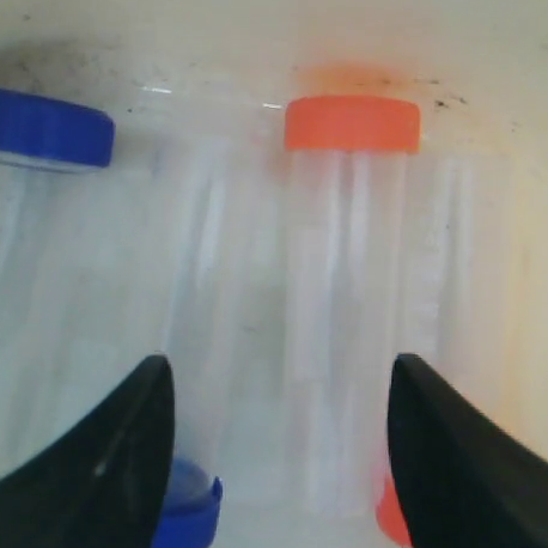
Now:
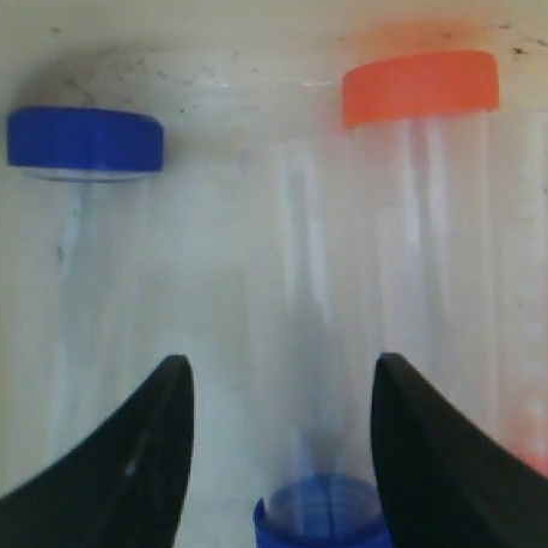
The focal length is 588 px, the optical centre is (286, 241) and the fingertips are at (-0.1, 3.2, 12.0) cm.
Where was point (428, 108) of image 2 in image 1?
[360, 144]
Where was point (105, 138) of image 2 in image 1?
[58, 128]
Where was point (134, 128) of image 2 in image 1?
[88, 123]
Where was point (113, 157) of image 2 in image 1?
[63, 148]
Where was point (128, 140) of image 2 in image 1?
[80, 133]
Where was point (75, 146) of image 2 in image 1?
[27, 133]
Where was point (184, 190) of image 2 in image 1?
[123, 187]
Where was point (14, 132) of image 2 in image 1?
out of view
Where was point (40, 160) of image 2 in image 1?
out of view
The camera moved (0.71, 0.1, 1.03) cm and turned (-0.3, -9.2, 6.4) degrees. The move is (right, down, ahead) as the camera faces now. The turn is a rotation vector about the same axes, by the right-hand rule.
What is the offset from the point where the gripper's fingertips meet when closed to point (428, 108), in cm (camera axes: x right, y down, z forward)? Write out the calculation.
In image 1: (360, 144)
Lens distortion: small
Corrected for the turn = (360, 144) rotated by (0.3, 9.2, -6.4) degrees = (447, 124)
Shift in x = 447 − 428 = 19 px
Pixels from centre = 447 − 286 = 161 px
Depth = (focal length × move right − pixels from centre × move ahead) / shift = (588 × 0.71 − 161 × 1.03) / 19 = (417.48 − 165.83) / 19 = 251.65 / 19 = 13.2 cm
Right of the camera = (x − centre x) × depth / focal length = (428 − 286) × 13.2 / 588 = 3.2 cm
Down from the camera = (y − centre y) × depth / focal length = (108 − 241) × 13.2 / 588 = -3.0 cm
From the fingertips = (right, down, depth) − fingertips = (3.2, -3.0, 13.2) − (-0.1, 3.2, 12.0) = (3.3, -6.2, 1.2) cm
If I closed now, would that point be between the fingertips? no
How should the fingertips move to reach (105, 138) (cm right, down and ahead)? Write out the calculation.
In image 1: (58, 128)
Lens distortion: small
Corrected for the turn = (58, 128) rotated by (0.3, 9.2, -6.4) degrees = (150, 150)
Shift in x = 150 − 105 = 45 px
Pixels from centre = 150 − 286 = -136 px
Depth = (focal length × move right − pixels from centre × move ahead) / shift = (588 × 0.71 − (-136) × 1.03) / 45 = (417.48 − (-140.08)) / 45 = 557.56 / 45 = 12.4 cm
Right of the camera = (x − centre x) × depth / focal length = (105 − 286) × 12.4 / 588 = -3.8 cm
Down from the camera = (y − centre y) × depth / focal length = (138 − 241) × 12.4 / 588 = -2.2 cm
From the fingertips = (right, down, depth) − fingertips = (-3.8, -2.2, 12.4) − (-0.1, 3.2, 12.0) = (-3.7, -5.4, 0.4) cm
If I closed now, would that point be between the fingertips? no
